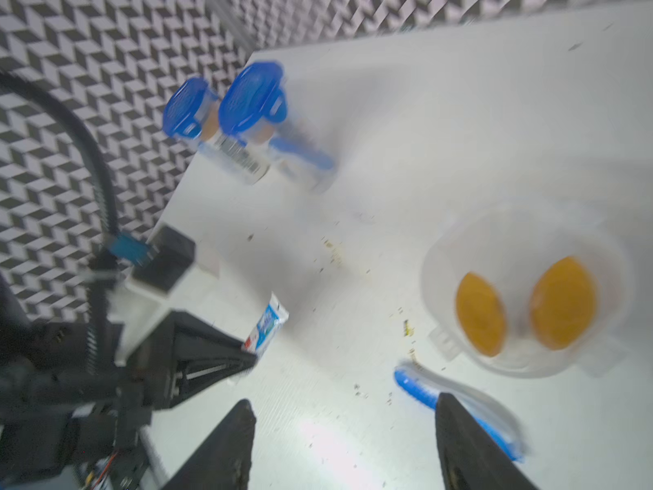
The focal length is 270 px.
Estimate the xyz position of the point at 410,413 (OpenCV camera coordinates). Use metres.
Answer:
(0.077, 0.143, 0.244)

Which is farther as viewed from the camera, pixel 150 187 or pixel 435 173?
pixel 150 187

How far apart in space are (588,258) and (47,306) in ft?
2.771

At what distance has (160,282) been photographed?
19.3 centimetres

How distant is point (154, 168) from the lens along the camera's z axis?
625 millimetres

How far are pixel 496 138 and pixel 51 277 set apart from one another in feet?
2.567

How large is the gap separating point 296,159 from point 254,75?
0.092m

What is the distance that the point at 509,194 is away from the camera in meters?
0.273

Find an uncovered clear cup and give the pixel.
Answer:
(525,293)

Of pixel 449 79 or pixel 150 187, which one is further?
pixel 150 187

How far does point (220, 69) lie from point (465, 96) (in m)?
0.581

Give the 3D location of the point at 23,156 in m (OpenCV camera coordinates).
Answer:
(-0.514, -0.139, 0.476)

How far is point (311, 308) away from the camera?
13.18 inches

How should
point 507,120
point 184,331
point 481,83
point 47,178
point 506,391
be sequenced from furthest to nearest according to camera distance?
point 47,178 > point 481,83 > point 507,120 > point 184,331 > point 506,391

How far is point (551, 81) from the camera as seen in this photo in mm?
298

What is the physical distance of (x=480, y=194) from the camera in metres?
0.288

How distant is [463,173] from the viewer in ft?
1.003

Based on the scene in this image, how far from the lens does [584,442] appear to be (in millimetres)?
185
